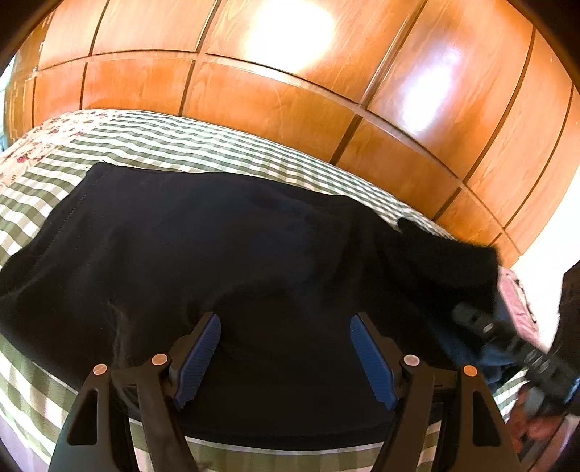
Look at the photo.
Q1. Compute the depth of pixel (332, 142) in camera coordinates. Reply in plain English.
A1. The z-distance from the camera to pixel (332, 142) is 457 mm.

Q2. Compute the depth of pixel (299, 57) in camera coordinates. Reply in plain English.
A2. The z-distance from the camera to pixel (299, 57) is 327 mm.

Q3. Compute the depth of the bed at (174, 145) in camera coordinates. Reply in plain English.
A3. The z-distance from the camera to the bed at (174, 145) is 282 mm.

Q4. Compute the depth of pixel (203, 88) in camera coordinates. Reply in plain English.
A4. The z-distance from the camera to pixel (203, 88) is 368 mm.

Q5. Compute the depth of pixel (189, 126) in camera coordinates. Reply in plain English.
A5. The z-distance from the camera to pixel (189, 126) is 349 mm.

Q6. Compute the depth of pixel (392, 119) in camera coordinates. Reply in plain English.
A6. The z-distance from the camera to pixel (392, 119) is 403 mm.

